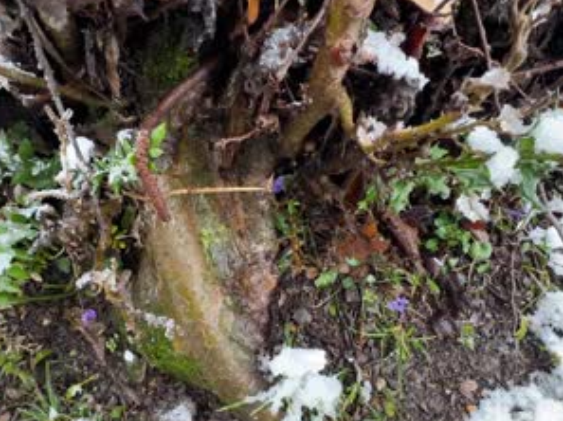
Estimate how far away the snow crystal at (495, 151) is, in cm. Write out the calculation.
Edge pixels: (478, 126), (513, 181)
Physical size ≈ 4.9 cm
Size in the image = sqrt((513 - 478)^2 + (181 - 126)^2) = 65 px
Focal length ≈ 410 px
Distance from the camera = focal length * physical size / size in the image = 410 * 4.9 / 65 = 30.9 cm
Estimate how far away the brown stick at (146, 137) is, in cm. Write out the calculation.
Edge pixels: (212, 59), (162, 220)
Physical size ≈ 15.4 cm
Size in the image = sqrt((212 - 162)^2 + (220 - 59)^2) = 169 px
Distance from the camera = focal length * physical size / size in the image = 410 * 15.4 / 169 = 37.4 cm
